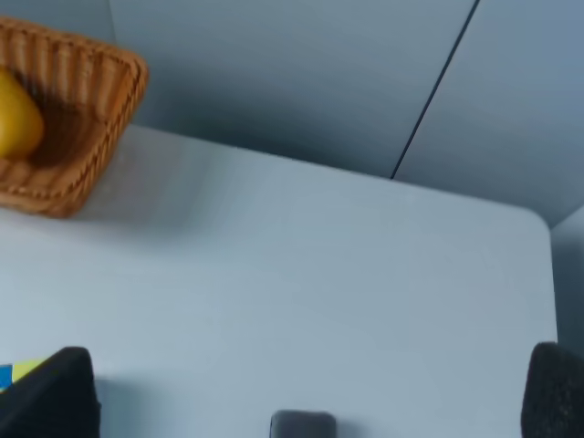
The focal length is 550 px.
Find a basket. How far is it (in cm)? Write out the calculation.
Location: (92, 101)
Opposite edges: (31, 213), (77, 34)
Size in the image = sqrt((77 - 31)**2 + (213 - 34)**2) = 185 px
Actual size ~ 18.8 cm
Distance from the camera = focal length * actual size / size in the image = 550 * 18.8 / 185 = 55.9 cm
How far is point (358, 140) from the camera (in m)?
0.726
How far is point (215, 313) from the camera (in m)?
0.524
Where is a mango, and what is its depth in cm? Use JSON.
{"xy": [17, 118], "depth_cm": 52.6}
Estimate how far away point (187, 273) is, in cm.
54.1
